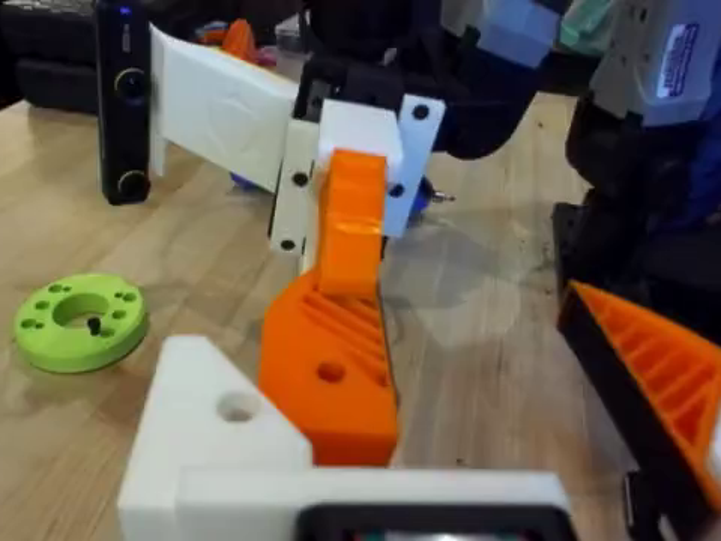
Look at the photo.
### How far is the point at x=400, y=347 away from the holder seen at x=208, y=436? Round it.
Approximately 29 centimeters

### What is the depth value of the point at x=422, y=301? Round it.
Approximately 46 centimeters

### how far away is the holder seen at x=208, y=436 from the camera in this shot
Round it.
Approximately 13 centimeters

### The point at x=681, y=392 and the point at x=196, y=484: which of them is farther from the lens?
The point at x=681, y=392

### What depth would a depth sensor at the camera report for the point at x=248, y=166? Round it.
Approximately 29 centimeters

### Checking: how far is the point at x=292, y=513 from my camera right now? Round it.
Approximately 9 centimeters

